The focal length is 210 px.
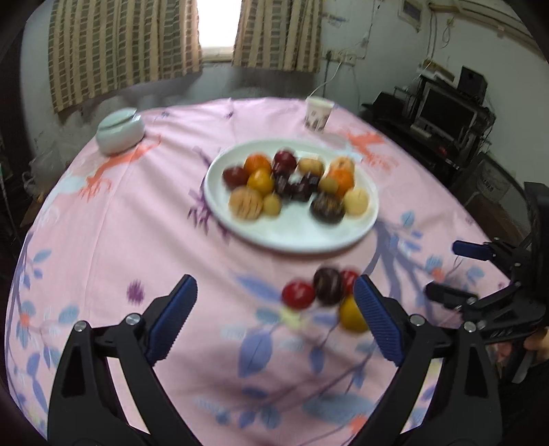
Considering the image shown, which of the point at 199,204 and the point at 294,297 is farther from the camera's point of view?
the point at 199,204

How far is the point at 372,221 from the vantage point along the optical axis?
0.251 meters

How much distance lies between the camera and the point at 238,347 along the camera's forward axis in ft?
0.541

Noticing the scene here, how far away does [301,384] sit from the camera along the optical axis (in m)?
0.142

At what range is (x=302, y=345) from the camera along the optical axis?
17.0cm

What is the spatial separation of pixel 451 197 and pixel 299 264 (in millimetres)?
428

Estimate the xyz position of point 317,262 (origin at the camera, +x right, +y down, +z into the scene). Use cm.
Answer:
(5.1, 5.2, 24.0)

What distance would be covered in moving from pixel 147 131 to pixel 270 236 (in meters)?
0.467

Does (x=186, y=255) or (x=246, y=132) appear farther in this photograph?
(x=246, y=132)

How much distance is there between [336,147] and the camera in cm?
44.8

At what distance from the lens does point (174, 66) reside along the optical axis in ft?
2.349

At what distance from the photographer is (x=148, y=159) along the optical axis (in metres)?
0.357

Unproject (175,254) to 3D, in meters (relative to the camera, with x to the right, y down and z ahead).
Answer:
(-0.117, 0.043, 0.227)

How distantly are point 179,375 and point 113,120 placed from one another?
1.693 feet

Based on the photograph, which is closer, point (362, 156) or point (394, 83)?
point (362, 156)

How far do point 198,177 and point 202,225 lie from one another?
0.373 feet

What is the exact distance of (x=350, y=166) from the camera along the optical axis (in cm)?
32.7
